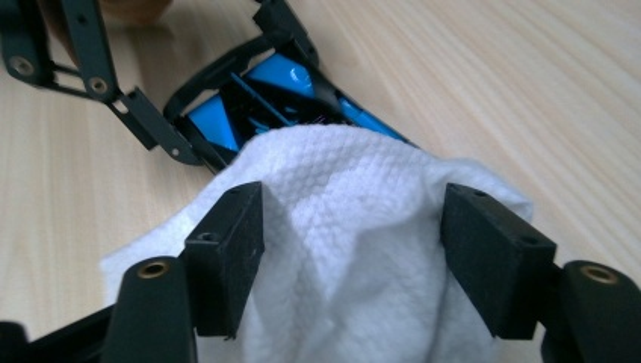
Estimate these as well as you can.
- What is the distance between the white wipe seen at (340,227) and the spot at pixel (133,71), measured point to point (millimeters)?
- 181 mm
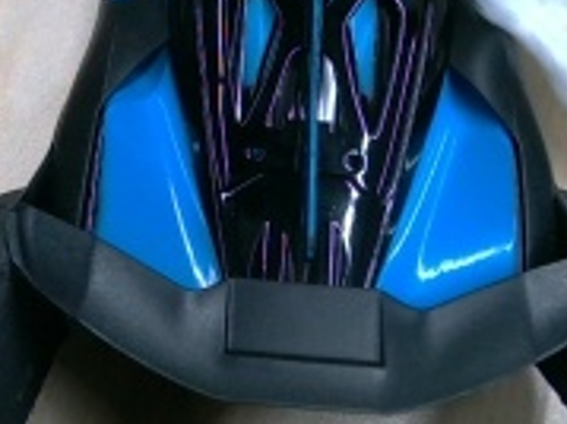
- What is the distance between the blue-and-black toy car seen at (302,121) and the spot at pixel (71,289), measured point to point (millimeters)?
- 31 mm
